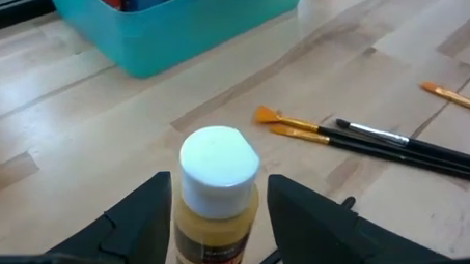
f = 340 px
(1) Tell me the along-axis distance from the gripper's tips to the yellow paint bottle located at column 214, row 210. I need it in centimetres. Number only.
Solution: 1.1
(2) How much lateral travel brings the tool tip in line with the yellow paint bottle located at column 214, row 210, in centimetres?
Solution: 0.1 to the left
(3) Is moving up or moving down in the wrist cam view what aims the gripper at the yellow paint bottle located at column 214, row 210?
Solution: down
